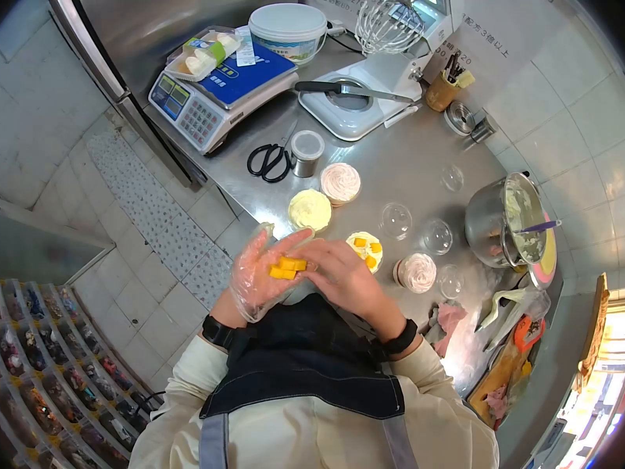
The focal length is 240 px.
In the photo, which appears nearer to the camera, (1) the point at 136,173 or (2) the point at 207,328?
(2) the point at 207,328

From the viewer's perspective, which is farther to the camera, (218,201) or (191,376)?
(218,201)

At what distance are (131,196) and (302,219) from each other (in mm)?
1351

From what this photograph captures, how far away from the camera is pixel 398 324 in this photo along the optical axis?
320 millimetres

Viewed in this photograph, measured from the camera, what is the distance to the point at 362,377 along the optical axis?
0.733 feet

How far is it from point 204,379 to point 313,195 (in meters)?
0.378

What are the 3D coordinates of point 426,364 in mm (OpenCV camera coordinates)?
(182, 202, 306)

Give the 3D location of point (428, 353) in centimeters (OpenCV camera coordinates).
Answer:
(18.6, 18.7, 31.6)

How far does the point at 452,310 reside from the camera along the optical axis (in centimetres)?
54.4

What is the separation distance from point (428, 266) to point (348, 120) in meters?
0.418

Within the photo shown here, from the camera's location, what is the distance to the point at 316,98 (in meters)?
0.570

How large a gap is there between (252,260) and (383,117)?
53.5 cm

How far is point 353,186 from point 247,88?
322 mm

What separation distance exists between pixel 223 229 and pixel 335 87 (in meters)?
0.988

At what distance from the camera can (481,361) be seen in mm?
548

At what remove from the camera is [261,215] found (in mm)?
538

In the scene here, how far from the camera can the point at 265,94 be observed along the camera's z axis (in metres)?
0.505

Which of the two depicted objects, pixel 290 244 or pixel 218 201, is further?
pixel 218 201

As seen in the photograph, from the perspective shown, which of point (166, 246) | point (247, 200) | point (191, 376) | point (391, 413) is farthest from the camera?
point (166, 246)

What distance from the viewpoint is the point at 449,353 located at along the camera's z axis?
0.538m

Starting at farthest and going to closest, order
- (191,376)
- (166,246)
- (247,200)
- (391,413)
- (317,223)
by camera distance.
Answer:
(166,246) → (247,200) → (317,223) → (191,376) → (391,413)

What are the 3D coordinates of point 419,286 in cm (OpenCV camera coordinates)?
(22.8, 10.9, 46.8)

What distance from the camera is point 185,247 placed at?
1.203 metres
